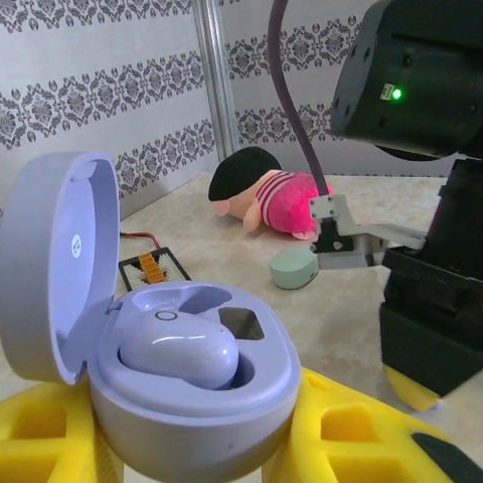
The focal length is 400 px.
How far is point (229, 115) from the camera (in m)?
0.84
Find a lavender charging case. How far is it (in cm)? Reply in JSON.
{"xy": [177, 432], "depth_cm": 6.0}
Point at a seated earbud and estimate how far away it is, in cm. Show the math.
Pixel: (183, 346)
Edge pixels: (125, 332), (238, 362)
Span in the image = √((238 − 125)² + (362 − 332)²) = 117 px
True span ≈ 2.1 cm
Depth = focal length × true span ÷ span in the image = 400 × 2.1 ÷ 117 = 7.2 cm
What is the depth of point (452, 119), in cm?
18.3
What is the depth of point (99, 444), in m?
0.07
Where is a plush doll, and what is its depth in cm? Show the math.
Pixel: (251, 188)
Edge pixels: (251, 230), (283, 171)
Span in the image = √((283 − 251)² + (230 − 171)²) = 67 px
True span ≈ 8.8 cm
Depth = focal length × true span ÷ span in the image = 400 × 8.8 ÷ 67 = 52.5 cm
